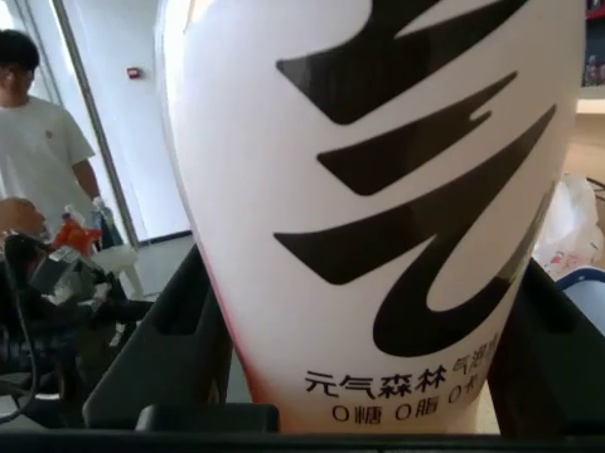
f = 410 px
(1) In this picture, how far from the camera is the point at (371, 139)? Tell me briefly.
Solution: The z-distance from the camera to the point at (371, 139) is 51 mm.
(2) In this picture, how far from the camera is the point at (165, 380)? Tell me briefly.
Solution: The z-distance from the camera to the point at (165, 380) is 70 mm.
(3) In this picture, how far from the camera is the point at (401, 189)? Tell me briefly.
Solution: The z-distance from the camera to the point at (401, 189) is 54 mm.
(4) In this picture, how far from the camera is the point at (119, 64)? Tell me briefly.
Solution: The z-distance from the camera to the point at (119, 64) is 2825 mm.
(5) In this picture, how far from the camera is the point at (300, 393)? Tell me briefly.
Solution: The z-distance from the camera to the point at (300, 393) is 76 mm.
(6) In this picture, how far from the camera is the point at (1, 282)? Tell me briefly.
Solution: The z-distance from the camera to the point at (1, 282) is 422 mm.
